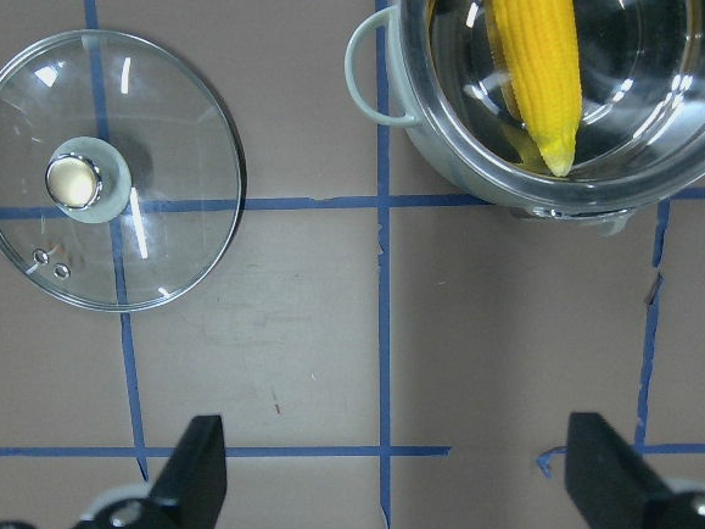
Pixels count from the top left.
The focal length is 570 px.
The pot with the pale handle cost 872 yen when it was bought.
Q1. Need depth of the lid at (162,232) from the camera. Measure in m.
A1. around 0.503 metres

Q2. In a straight line, how far is the corn at (537,73) from the fingertips, in m?
A2. around 0.307 metres

Q3. Does the lid at (162,232) appear on the left or right relative to the tool tip?
A3. left

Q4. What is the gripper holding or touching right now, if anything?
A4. The gripper's fingers are open and it isn't holding anything.

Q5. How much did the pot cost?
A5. 872 yen

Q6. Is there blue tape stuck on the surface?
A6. Yes, there is.

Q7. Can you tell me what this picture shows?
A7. A gripper hovers over a grey-brown surface marked with blue tape lines, with a clear round lid on the left and a metal pot holding a yellow corn cob at the upper right.

